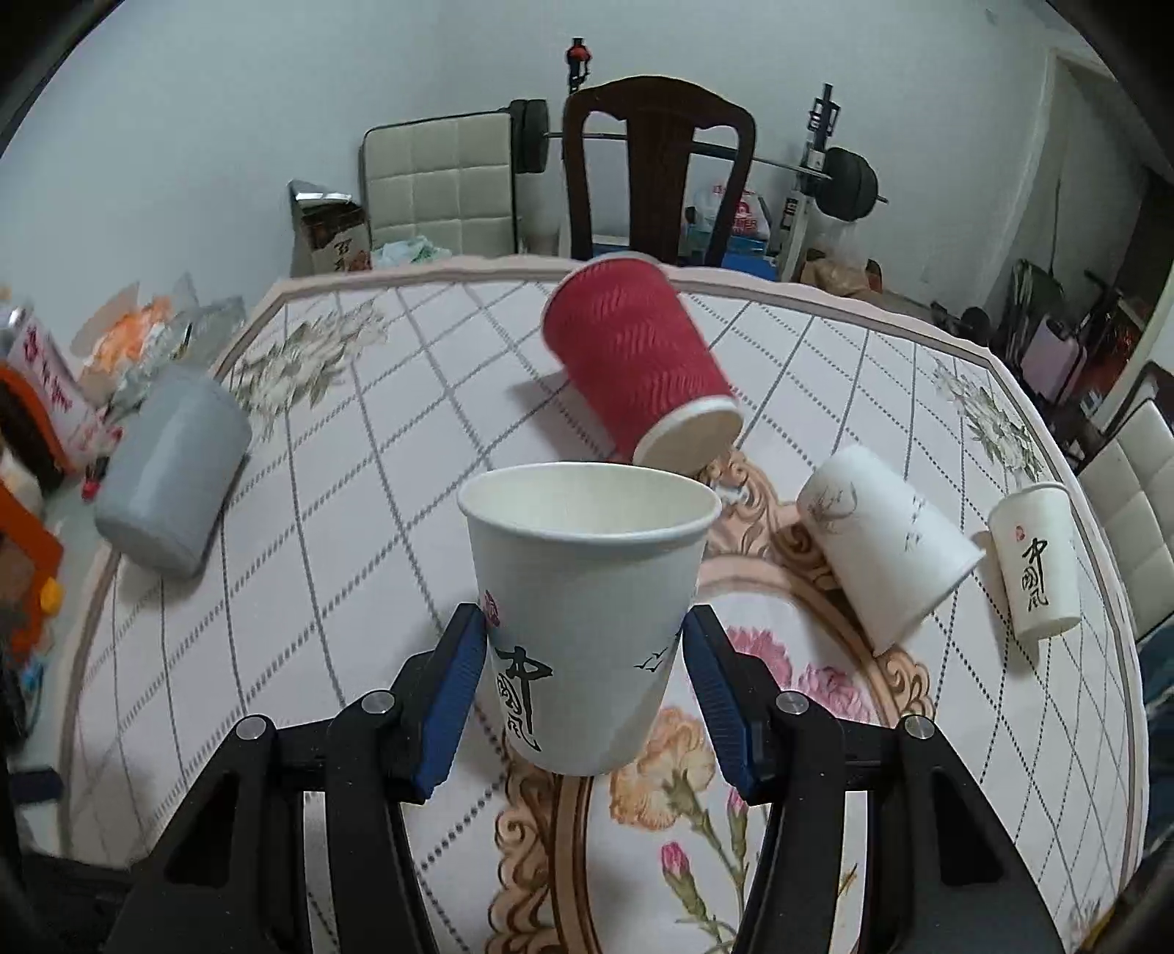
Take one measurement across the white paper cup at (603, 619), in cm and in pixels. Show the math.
Actual span ≈ 5.1 cm
Endpoints: (478, 580), (676, 642)
Apparent span = √((676 - 478)² + (642 - 580)²) = 207 px
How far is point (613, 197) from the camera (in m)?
1.747
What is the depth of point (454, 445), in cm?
25.3
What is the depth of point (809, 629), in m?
0.193
